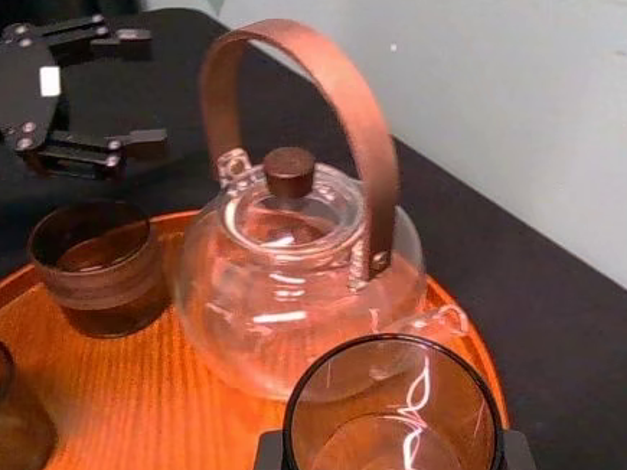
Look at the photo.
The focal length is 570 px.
Point (98,391) vs point (247,137): is the first one nearer the camera?
A) Yes
B) No
=> A) Yes
What's the length of the vector from point (545,170) to point (536,426)?
A) 127 millimetres
B) 199 millimetres
C) 311 millimetres
=> B) 199 millimetres
Can you tell how much farther the camera is from point (545,170) than from point (192,260)?
A) 100 millimetres
B) 195 millimetres
C) 51 millimetres
D) 26 millimetres
=> A) 100 millimetres
How far is point (339,196) from where the picture was taken?
A) 651 millimetres
B) 141 millimetres
C) 66 millimetres
D) 303 millimetres
=> D) 303 millimetres
